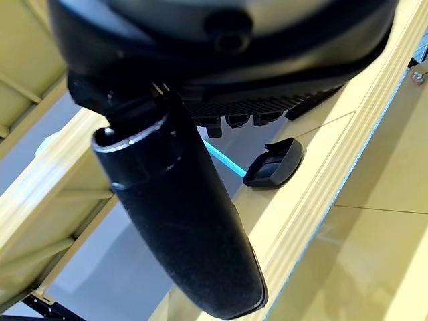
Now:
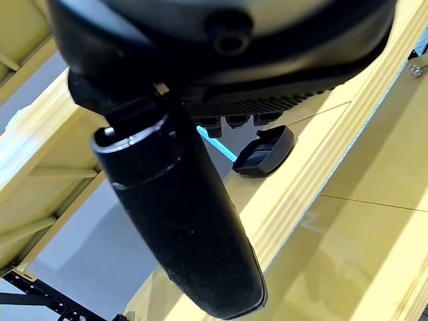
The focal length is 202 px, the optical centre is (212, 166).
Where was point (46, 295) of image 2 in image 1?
[63, 318]
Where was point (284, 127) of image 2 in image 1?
[292, 139]
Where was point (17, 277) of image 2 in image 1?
[35, 300]
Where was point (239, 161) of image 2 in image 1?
[249, 175]
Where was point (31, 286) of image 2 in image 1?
[49, 309]
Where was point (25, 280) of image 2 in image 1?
[44, 303]
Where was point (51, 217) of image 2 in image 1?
[69, 239]
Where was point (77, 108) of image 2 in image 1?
hidden
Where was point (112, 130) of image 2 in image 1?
on the gripper
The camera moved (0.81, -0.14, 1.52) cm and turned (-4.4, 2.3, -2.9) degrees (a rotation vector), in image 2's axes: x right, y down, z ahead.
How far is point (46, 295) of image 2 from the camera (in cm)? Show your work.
Same point in image 1: (63, 318)
Lens distortion: small
Corrected for the turn = (63, 318) rotated by (4.4, -2.3, 2.9) degrees = (51, 292)
Parallax in x = 51 - 46 = 5 px, too small to triangulate
Estimated depth ≈ 68.3 cm
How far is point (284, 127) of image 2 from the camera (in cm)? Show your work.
Same point in image 1: (292, 139)
Lens distortion: small
Corrected for the turn = (292, 139) rotated by (4.4, -2.3, 2.9) degrees = (285, 127)
Parallax in x = 285 - 284 = 1 px, too small to triangulate
Estimated depth ≈ 48.7 cm
